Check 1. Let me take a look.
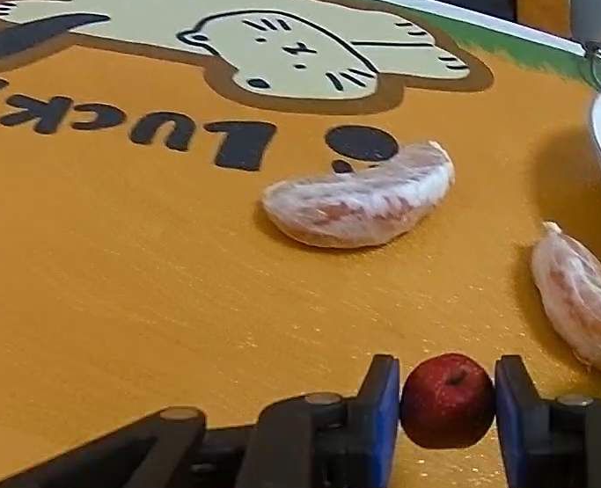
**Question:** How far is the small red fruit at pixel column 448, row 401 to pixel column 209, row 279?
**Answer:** 5.2 inches

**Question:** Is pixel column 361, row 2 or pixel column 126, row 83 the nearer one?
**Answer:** pixel column 126, row 83

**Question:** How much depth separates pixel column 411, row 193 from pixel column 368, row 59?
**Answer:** 5.3 inches

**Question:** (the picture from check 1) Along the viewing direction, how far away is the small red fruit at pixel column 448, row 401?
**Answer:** 4.9 inches

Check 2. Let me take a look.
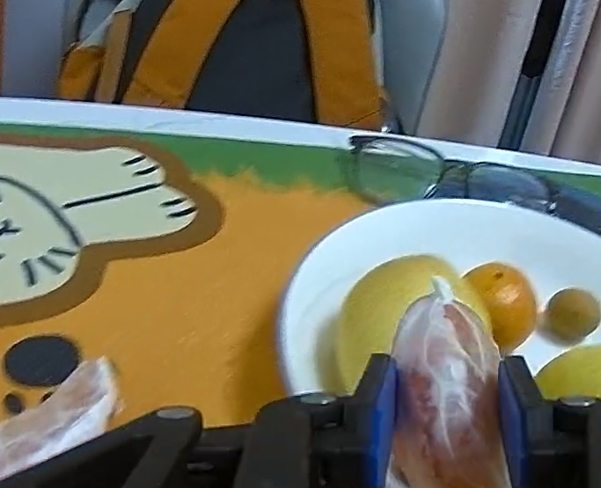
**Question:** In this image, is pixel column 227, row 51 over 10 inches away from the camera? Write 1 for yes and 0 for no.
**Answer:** 1

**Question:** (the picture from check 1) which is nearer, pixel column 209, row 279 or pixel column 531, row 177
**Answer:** pixel column 209, row 279

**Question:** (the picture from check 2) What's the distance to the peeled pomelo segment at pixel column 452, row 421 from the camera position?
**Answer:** 5.2 inches

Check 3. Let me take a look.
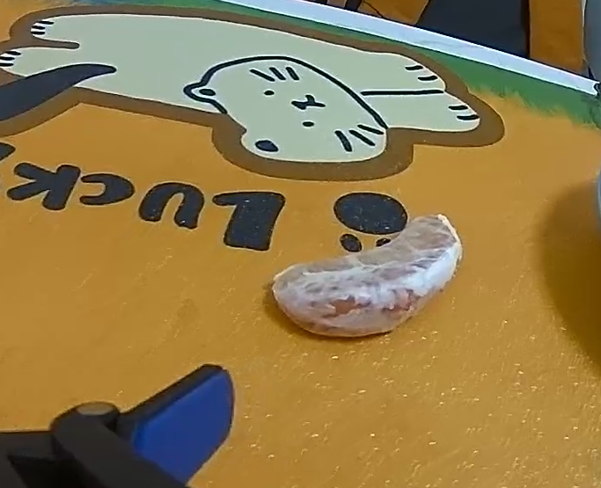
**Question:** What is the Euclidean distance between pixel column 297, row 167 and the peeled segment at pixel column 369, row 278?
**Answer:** 4.0 inches

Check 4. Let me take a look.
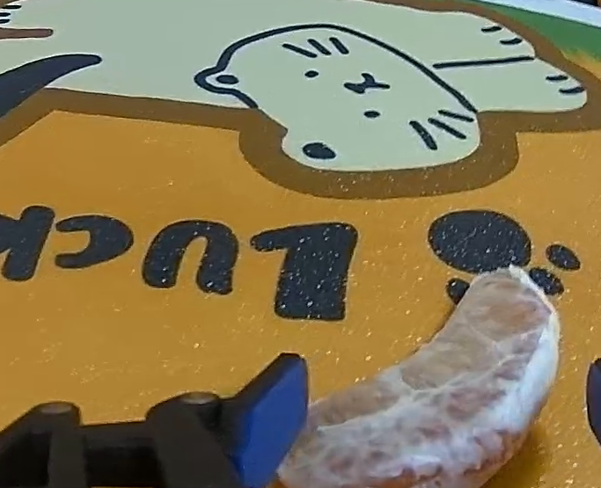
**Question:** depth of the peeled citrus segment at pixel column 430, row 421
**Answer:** 5.4 inches

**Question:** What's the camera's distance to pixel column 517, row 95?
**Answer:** 11.3 inches

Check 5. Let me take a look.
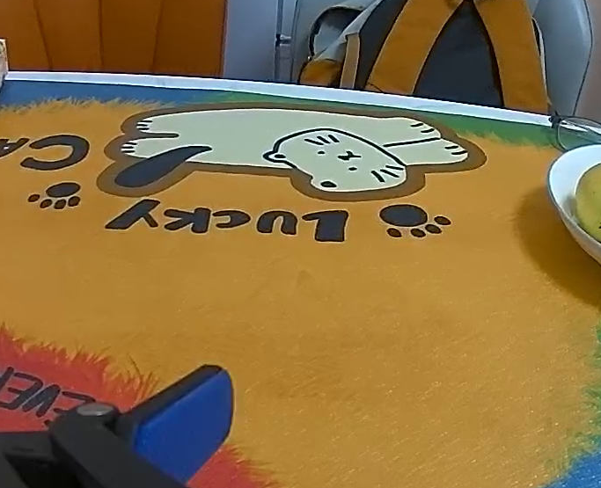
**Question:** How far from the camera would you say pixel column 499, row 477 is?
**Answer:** 12.1 inches

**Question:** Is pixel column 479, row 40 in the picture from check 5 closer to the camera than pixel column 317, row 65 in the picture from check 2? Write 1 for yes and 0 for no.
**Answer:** 0

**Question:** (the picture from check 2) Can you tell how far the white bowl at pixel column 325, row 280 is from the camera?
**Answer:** 11.1 inches

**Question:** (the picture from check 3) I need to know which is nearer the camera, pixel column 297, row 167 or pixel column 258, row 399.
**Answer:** pixel column 258, row 399

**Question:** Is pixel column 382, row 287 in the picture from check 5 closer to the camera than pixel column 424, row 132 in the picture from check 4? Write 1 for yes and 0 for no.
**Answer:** 0

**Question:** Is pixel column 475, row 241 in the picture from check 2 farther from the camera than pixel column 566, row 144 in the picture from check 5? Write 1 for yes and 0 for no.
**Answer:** 0

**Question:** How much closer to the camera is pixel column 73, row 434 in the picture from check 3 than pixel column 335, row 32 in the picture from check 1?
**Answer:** 12.7 inches

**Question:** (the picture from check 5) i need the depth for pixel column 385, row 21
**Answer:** 36.1 inches

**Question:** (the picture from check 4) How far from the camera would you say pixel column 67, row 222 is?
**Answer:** 8.4 inches

